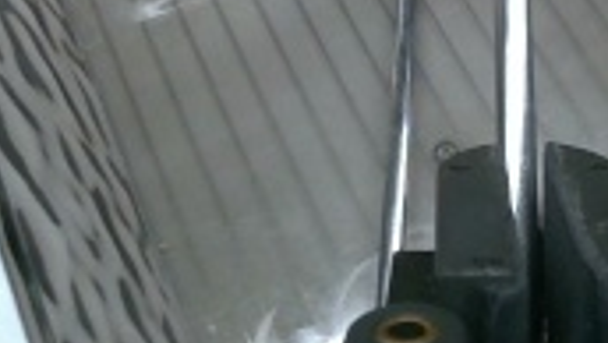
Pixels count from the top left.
<question>What distance separates the point at (19, 30) from the camera? (Unit: inches) Tell me briefly.</question>
<answer>About 7.1 inches.</answer>
<question>How far into the scene is the point at (83, 54), counting from the camera? (Unit: inches) Answer in a sentence.</question>
<answer>The depth is 8.8 inches.</answer>
<question>Depth of the point at (58, 341) from the viewer? (Unit: inches) Tell me briefly.</question>
<answer>Roughly 4.8 inches.</answer>
<question>Can you tell how far the point at (298, 295) is from the camera? (Unit: inches) Tell me briefly.</question>
<answer>Roughly 7.4 inches from the viewpoint.</answer>
<question>Report the depth value at the point at (51, 252). (Unit: inches) Tell me briefly.</question>
<answer>Roughly 5.4 inches.</answer>
<question>If I'm looking through this camera, how far away is the point at (26, 65)? (Unit: inches) Tell me briefly.</question>
<answer>Close to 6.9 inches.</answer>
<question>Find the distance between the point at (383, 143) and the camera. (Unit: inches) Tell me briefly.</question>
<answer>Maybe 7.7 inches.</answer>
